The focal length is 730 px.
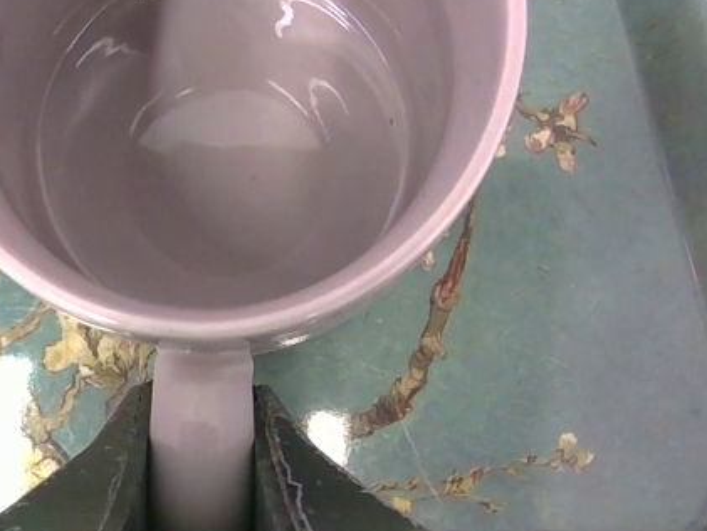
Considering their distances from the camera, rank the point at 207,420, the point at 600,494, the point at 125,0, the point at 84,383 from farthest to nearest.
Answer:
the point at 600,494
the point at 84,383
the point at 125,0
the point at 207,420

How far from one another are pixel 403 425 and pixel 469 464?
20 mm

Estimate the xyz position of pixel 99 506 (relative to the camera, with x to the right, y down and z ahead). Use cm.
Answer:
(-2.9, 2.8, 7.8)

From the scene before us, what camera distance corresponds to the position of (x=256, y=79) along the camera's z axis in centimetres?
15.4

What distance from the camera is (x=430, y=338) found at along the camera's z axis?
0.194 meters

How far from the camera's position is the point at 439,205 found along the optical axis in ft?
0.341

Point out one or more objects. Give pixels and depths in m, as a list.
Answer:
- floral tray [662, 247]: 0.206 m
- mauve cup [209, 113]: 0.153 m

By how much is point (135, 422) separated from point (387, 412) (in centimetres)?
9.3

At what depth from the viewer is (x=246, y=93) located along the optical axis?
15.4cm

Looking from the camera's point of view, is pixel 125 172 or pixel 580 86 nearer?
pixel 125 172

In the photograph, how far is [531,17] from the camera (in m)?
0.203

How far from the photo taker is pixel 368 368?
19.1 cm

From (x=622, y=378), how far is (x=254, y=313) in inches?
5.25

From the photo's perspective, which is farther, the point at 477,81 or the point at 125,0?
the point at 125,0

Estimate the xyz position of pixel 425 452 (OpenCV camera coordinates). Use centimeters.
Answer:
(1.8, 4.9, 19.3)

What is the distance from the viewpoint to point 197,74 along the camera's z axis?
5.96 inches

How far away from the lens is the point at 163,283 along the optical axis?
14.2 centimetres

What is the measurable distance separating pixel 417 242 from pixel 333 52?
6.4 centimetres
